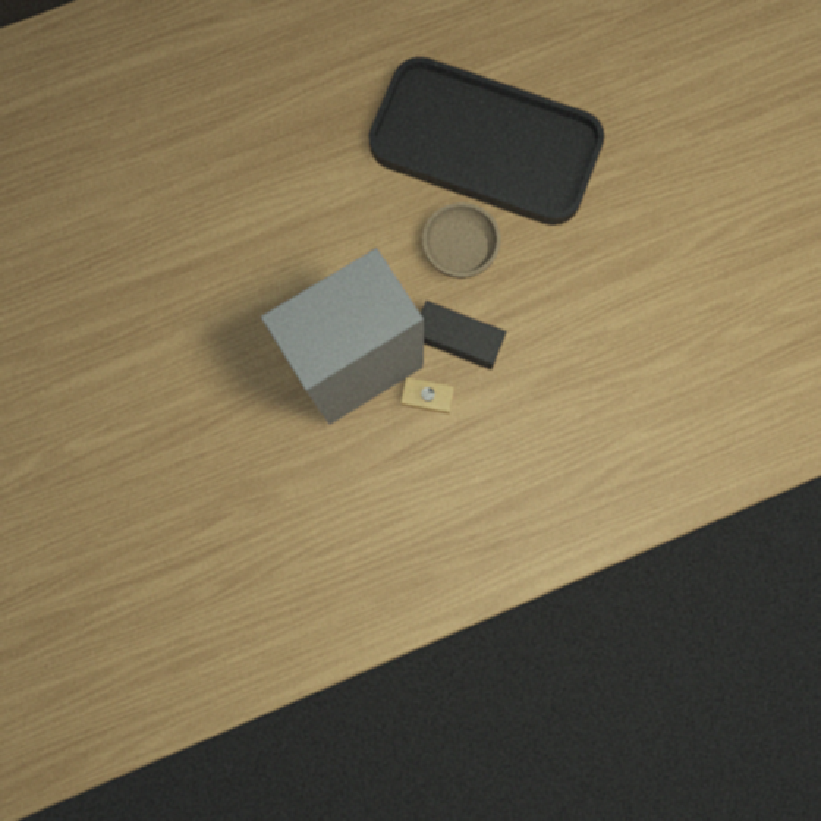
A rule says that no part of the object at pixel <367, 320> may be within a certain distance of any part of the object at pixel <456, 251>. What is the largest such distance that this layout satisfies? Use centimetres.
8

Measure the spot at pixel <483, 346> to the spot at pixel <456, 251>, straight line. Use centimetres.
14

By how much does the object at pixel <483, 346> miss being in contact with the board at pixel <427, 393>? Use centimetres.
4

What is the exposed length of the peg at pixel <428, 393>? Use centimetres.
1

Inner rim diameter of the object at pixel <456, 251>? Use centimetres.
9

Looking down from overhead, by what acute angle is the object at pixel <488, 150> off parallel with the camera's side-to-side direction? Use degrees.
21

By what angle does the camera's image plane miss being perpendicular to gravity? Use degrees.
11

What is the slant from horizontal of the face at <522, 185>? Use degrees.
0

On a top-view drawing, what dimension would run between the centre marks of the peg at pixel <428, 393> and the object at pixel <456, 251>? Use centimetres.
21

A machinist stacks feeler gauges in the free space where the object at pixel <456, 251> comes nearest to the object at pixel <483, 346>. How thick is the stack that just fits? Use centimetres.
4

